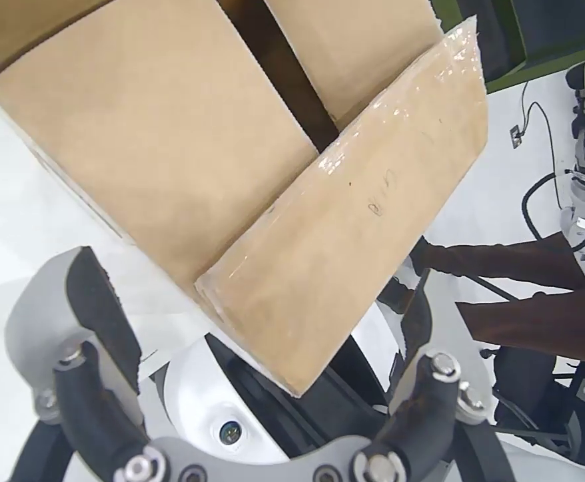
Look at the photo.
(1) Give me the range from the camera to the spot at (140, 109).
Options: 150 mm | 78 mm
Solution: 150 mm
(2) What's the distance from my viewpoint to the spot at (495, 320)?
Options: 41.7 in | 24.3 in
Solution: 41.7 in
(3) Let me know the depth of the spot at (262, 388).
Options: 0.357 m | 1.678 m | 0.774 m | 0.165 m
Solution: 0.774 m
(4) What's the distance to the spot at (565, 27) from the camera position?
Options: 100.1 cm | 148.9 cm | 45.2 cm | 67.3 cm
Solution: 100.1 cm
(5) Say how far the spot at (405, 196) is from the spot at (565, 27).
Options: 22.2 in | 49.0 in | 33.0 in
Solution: 49.0 in
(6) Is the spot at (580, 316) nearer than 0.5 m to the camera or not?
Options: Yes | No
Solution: No
